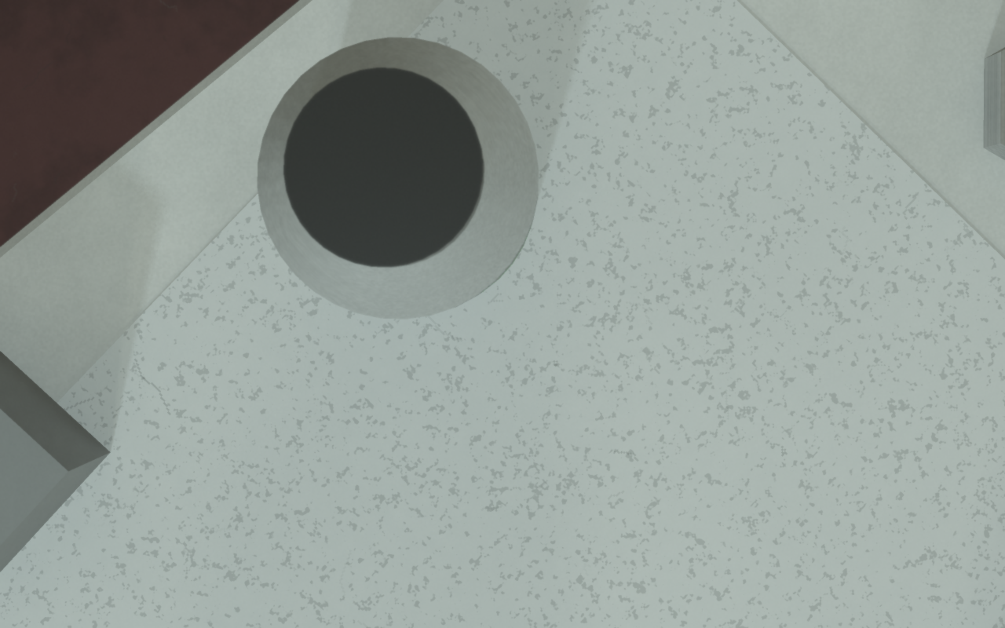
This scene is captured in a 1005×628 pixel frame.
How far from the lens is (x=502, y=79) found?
46.9cm

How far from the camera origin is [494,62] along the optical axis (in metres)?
0.469

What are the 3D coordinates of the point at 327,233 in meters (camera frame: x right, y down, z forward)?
(-0.026, -0.012, 0.337)

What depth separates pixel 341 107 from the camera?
337 mm

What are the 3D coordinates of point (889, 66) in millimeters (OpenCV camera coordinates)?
(81, -52, 469)

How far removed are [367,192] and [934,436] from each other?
179 mm

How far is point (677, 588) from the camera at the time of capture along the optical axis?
1.546ft

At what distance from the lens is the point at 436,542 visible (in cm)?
47.2

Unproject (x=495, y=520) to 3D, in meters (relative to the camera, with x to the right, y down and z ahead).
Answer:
(-0.002, 0.043, 0.471)

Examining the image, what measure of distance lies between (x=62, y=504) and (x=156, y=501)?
20mm

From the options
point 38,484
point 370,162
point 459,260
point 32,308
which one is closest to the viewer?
point 370,162

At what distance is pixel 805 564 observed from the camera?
18.55 inches

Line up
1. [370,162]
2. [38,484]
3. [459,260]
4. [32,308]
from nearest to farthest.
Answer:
1. [370,162]
2. [459,260]
3. [38,484]
4. [32,308]

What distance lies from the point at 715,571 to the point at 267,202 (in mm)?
148

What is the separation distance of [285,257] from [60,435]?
0.311 feet

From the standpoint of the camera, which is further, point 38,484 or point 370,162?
point 38,484

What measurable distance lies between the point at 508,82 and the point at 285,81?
0.047 m

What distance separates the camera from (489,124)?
362 millimetres

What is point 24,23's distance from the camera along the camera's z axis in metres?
1.288

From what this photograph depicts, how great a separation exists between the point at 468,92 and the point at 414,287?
3.3cm

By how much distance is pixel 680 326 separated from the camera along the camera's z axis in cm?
47.0

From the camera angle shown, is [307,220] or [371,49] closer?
[307,220]

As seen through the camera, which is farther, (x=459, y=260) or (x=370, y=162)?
(x=459, y=260)
